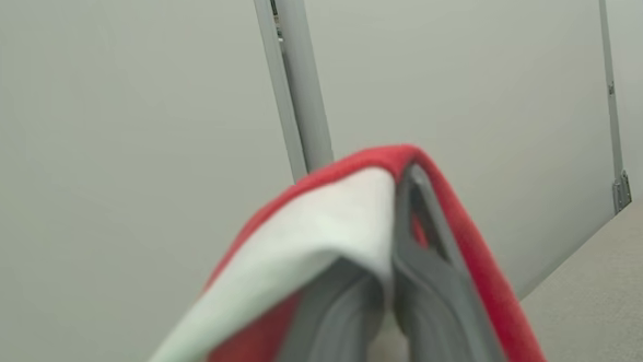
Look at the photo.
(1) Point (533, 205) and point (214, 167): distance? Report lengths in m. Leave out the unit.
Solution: 0.795
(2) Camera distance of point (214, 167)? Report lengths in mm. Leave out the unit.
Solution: 688
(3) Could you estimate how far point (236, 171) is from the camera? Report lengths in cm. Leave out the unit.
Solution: 70.8
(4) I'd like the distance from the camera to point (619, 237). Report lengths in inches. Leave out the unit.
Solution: 31.5
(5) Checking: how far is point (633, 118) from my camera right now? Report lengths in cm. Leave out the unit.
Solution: 129.1
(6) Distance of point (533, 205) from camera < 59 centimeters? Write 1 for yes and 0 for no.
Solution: 0
